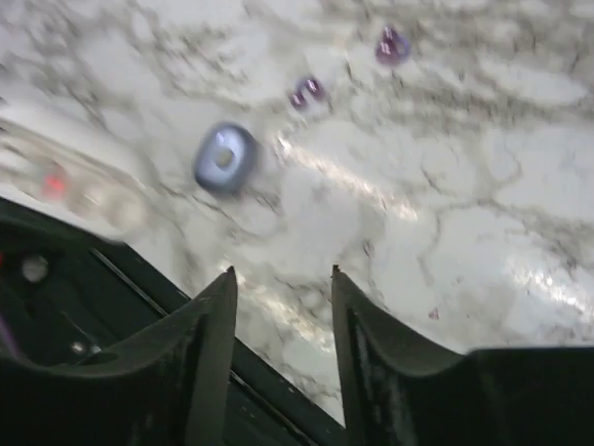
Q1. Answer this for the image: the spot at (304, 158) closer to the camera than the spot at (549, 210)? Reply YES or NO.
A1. NO

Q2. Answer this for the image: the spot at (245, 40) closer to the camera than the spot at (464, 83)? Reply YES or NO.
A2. NO

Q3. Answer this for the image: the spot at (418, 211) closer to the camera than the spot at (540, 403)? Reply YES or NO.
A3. NO

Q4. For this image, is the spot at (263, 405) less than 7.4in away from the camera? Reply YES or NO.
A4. NO

